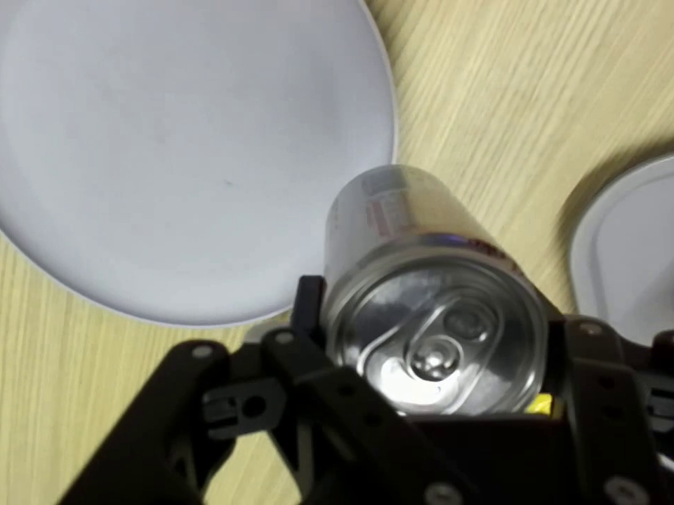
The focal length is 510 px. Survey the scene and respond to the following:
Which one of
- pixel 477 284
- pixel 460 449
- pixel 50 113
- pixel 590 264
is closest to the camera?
pixel 460 449

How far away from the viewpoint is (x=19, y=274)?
358 millimetres

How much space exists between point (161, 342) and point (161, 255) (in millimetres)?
78

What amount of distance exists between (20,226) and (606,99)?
1.195 feet

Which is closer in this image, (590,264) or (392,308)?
(392,308)

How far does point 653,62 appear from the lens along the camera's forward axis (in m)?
0.280

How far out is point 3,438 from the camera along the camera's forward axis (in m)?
0.438

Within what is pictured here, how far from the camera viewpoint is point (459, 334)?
0.445 ft

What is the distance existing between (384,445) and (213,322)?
29.0cm

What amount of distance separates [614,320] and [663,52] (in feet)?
0.559

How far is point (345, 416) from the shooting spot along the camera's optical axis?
0.282 ft

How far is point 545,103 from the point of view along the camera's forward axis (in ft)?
0.958

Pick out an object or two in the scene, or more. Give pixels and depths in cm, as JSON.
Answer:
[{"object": "plate", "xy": [163, 139], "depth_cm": 30.4}, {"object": "silver can", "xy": [434, 322], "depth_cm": 13.5}, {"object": "held can", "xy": [430, 294], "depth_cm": 13.3}]

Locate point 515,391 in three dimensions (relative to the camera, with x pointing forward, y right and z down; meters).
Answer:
(0.138, 0.047, 0.037)

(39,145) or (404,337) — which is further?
(39,145)

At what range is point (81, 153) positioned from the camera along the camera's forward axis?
30.9 centimetres

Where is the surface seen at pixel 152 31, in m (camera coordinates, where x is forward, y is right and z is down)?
(0.276, -0.102, -0.121)

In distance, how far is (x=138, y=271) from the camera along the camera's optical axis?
0.348 m
